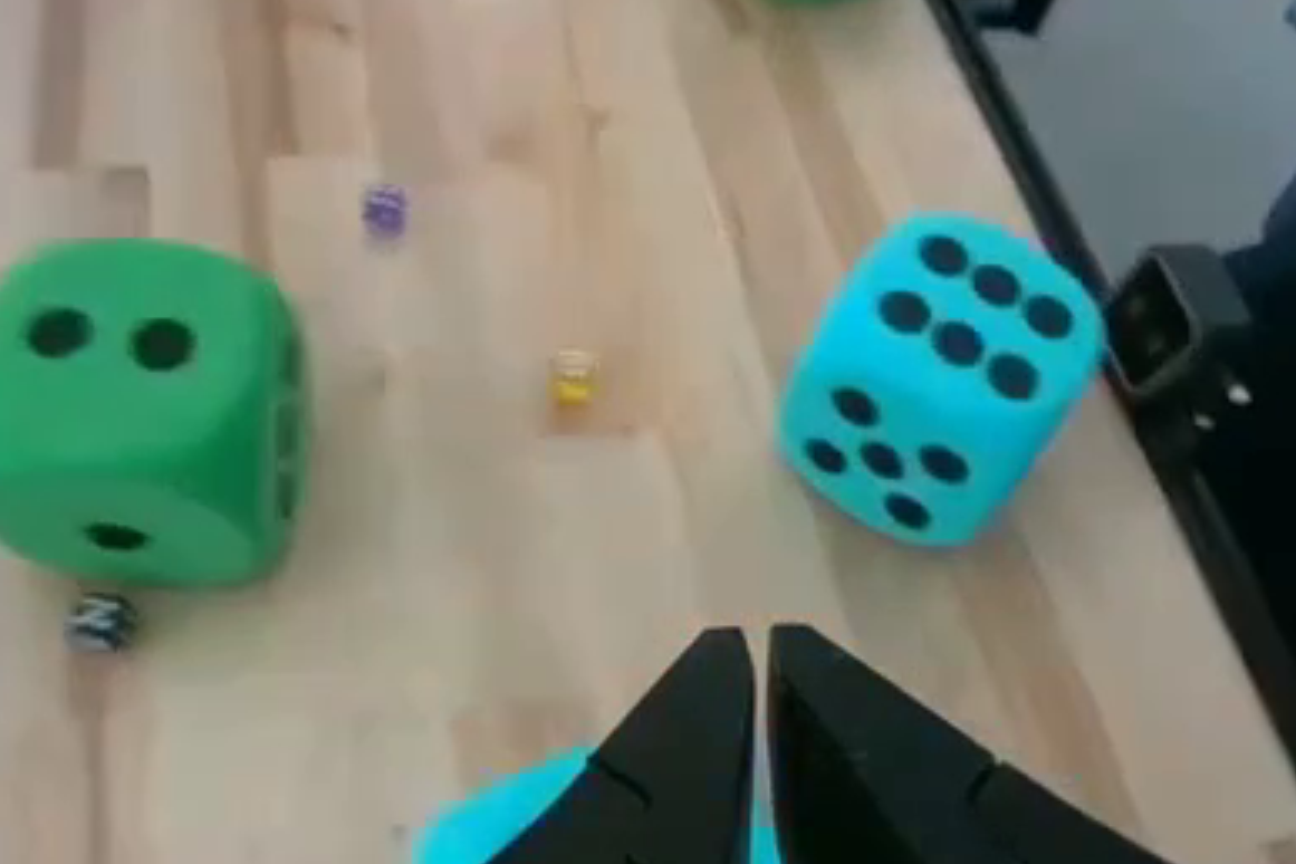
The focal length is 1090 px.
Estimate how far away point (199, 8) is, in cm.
46.4
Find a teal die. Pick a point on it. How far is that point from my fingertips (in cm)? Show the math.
Where the fingertips would meet: at (763, 664), depth ≈ 11.0 cm
Teal die: at (946, 366), depth ≈ 32.6 cm
Forward = object depth - fingertip depth = 32.6 - 11.0 = 21.6 cm
Right of the fingertips ≈ 7.5 cm
Down from the fingertips ≈ -5.2 cm
Straight-line distance = √(forward² + right² + down²) = √(21.6² + 7.5² + (-5.2)²) = 23.4 cm
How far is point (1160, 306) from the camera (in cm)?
40.1
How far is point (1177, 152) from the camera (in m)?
1.754
